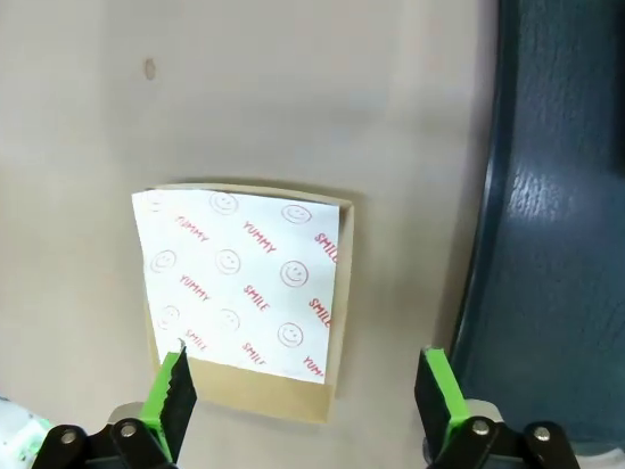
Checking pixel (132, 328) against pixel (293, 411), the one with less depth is pixel (293, 411).
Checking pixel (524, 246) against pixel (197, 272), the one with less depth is pixel (524, 246).
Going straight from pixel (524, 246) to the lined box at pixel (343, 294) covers 0.117 metres.
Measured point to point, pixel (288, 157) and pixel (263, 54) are 0.069 metres apart.
